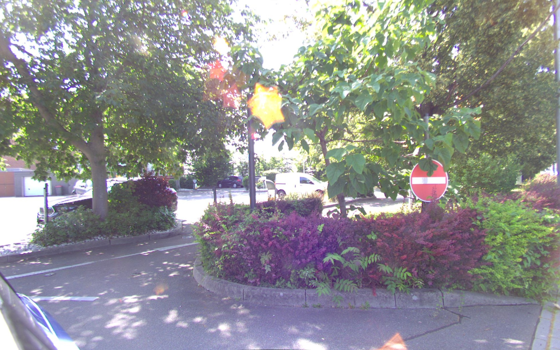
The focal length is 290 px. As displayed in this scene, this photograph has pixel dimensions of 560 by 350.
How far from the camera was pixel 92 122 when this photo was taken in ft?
27.0

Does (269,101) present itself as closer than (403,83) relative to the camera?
No

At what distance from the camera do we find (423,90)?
339cm

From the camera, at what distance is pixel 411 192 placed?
15.8ft

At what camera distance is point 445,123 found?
4437mm

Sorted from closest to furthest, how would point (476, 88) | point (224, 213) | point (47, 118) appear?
point (476, 88)
point (47, 118)
point (224, 213)

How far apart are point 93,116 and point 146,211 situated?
10.3 ft

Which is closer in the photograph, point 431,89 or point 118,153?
point 431,89

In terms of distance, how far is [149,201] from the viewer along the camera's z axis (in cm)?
971

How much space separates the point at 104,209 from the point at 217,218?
508 cm

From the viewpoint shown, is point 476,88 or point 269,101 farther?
point 476,88

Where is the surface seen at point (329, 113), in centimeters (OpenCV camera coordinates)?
(71, -78, 383)

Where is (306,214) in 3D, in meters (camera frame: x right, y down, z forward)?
(0.79, 1.02, 7.56)

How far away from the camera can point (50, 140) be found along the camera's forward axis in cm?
868

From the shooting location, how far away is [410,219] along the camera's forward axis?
7.50m

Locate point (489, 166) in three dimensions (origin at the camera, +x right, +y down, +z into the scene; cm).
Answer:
(859, -29, 1170)

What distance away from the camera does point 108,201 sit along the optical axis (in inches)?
352

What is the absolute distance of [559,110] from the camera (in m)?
6.50

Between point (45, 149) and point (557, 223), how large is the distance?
10.5 meters

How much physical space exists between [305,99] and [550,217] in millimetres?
2947

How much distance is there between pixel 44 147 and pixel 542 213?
10.2 metres

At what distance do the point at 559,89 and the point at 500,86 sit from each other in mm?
1062

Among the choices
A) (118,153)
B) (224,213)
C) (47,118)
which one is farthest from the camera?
(224,213)
